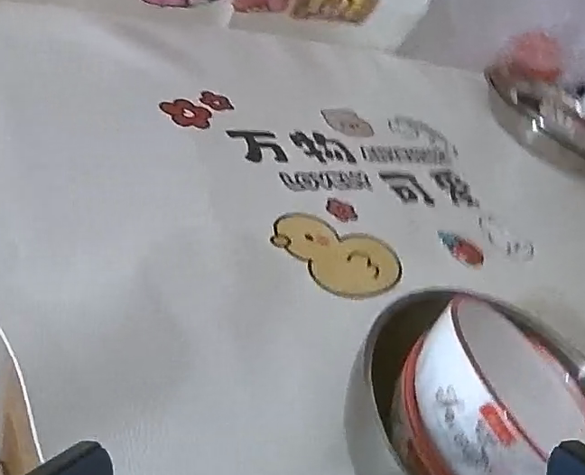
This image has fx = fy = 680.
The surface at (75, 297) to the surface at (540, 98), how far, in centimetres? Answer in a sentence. A straight line from the surface at (75, 297) to the surface at (540, 98) would be 55.1 cm long.
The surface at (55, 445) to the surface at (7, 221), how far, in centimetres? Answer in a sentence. A straight line from the surface at (55, 445) to the surface at (7, 221) would be 11.5 cm long.
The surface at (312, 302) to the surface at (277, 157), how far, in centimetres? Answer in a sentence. A straight line from the surface at (312, 302) to the surface at (277, 157) would be 11.8 cm long.
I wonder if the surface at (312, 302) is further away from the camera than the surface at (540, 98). Nope.
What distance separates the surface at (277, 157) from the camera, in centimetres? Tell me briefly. The depth of the surface at (277, 157) is 40.2 cm.
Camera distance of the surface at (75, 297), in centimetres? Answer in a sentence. In camera coordinates, the surface at (75, 297) has a depth of 25.6 cm.
